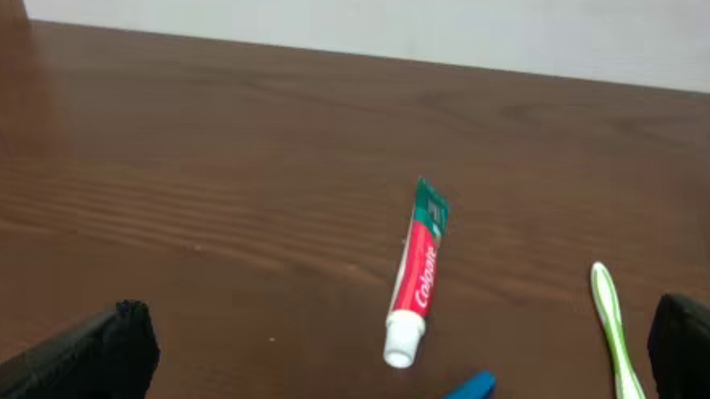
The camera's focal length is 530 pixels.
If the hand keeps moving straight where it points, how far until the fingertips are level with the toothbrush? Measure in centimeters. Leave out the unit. 14.7
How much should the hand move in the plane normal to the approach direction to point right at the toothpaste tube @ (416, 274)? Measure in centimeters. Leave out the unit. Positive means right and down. [1.5, 13.3]
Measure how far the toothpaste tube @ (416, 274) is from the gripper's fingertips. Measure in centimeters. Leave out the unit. 21.6
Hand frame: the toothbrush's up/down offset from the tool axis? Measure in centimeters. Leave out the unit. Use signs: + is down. 15.4
